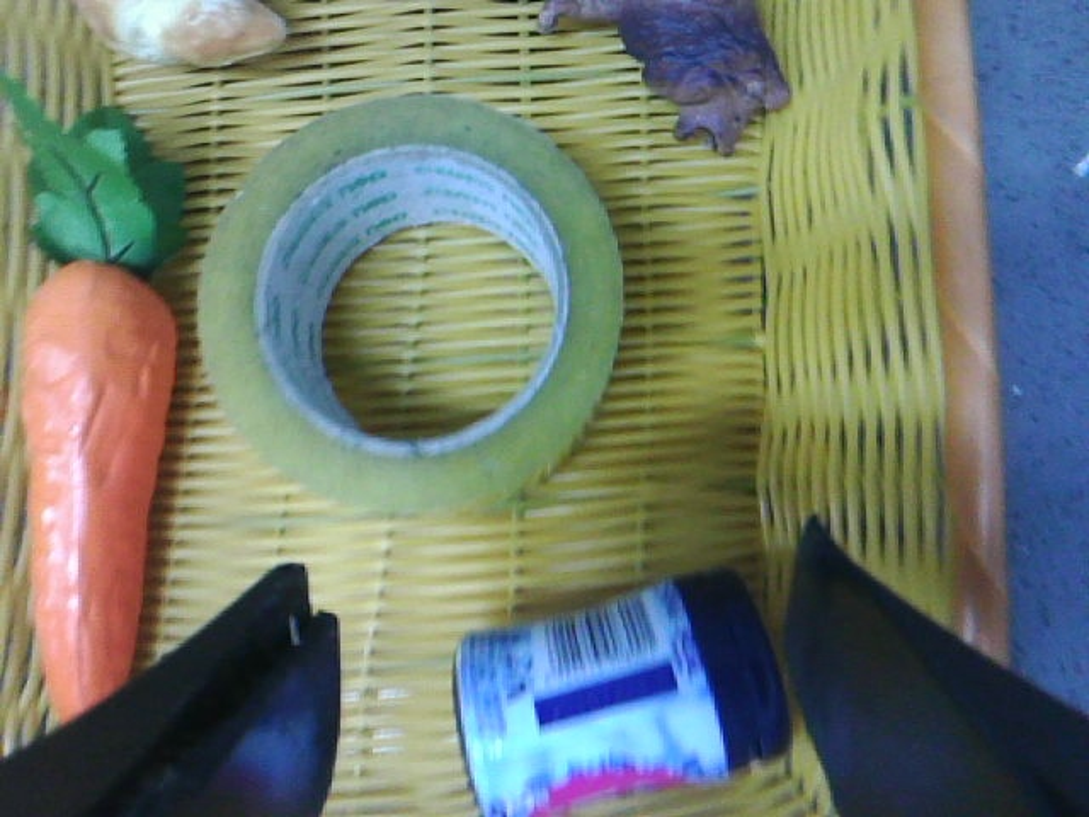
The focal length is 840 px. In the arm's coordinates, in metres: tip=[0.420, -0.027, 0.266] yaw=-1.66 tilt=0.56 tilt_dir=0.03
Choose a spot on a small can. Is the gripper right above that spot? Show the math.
Small can: at (649, 690)
Going straight down, the gripper lands at: (593, 585)
Offset right in the picture ≈ 0.014 m
Offset up in the picture ≈ -0.024 m
Picture right, in the arm's axes = (cos(yaw), sin(yaw)) = (cos(-1.66), sin(-1.66)) = (-0.089, -0.996)
Picture up, in the arm's axes = (-sin(yaw), cos(yaw)) = (0.996, -0.089)
Move = offset right × picture right + offset up × picture up = 0.014 × (-0.089, -0.996) + (-0.024) × (0.996, -0.089) = (-0.025, -0.012) m
Target = tip + move = (0.420, -0.027) + (-0.025, -0.012) = (0.395, -0.039) m
Length of the move = √((-0.025)² + (-0.012)²) = 0.028 m
Lined up (within 0.02 m)? 0.028 ≥ 0.02, so no
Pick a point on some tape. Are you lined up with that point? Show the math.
Tape: at (380, 169)
Going straight down, the gripper lands at: (593, 585)
Offset right in the picture ≈ -0.053 m
Offset up in the picture ≈ 0.113 m
Picture right, in the arm's axes = (cos(yaw), sin(yaw)) = (cos(-1.66), sin(-1.66)) = (-0.089, -0.996)
Picture up, in the arm's axes = (-sin(yaw), cos(yaw)) = (0.996, -0.089)
Move = offset right × picture right + offset up × picture up = -0.053 × (-0.089, -0.996) + 0.113 × (0.996, -0.089) = (0.117, 0.043) m
Target = tip + move = (0.420, -0.027) + (0.117, 0.043) = (0.537, 0.016) m
Length of the move = √(0.117² + 0.043²) = 0.125 m
Lined up (within 0.02 m)? 0.125 ≥ 0.02, so no
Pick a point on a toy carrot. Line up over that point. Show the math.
Toy carrot: at (99, 336)
Going straight down, the gripper lands at: (593, 585)
Offset right in the picture ≈ -0.136 m
Offset up in the picture ≈ 0.072 m
Picture right, in the arm's axes = (cos(yaw), sin(yaw)) = (cos(-1.66), sin(-1.66)) = (-0.089, -0.996)
Picture up, in the arm's axes = (-sin(yaw), cos(yaw)) = (0.996, -0.089)
Move = offset right × picture right + offset up × picture up = -0.136 × (-0.089, -0.996) + 0.072 × (0.996, -0.089) = (0.084, 0.129) m
Target = tip + move = (0.420, -0.027) + (0.084, 0.129) = (0.504, 0.102) m
Length of the move = √(0.084² + 0.129²) = 0.154 m
Already lined up (within 0.02 m)? 0.154 ≥ 0.02, so no
